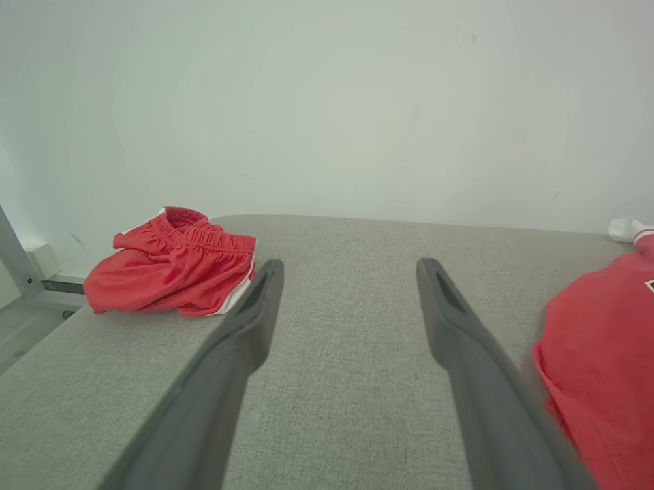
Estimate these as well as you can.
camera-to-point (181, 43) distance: 60.1 cm
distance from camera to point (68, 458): 20.0 cm
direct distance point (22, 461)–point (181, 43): 64.0 cm
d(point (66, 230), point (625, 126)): 120.1 cm
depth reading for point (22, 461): 19.9 cm
